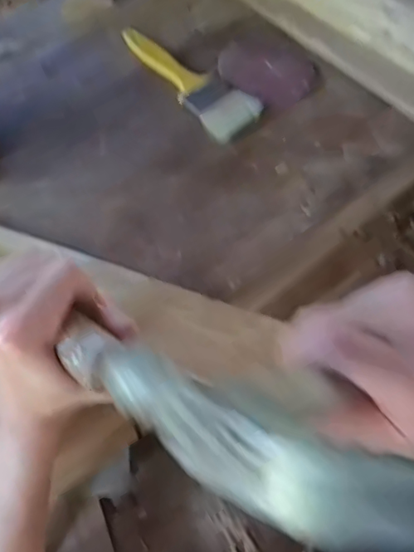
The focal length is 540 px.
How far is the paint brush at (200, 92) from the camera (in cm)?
53.6
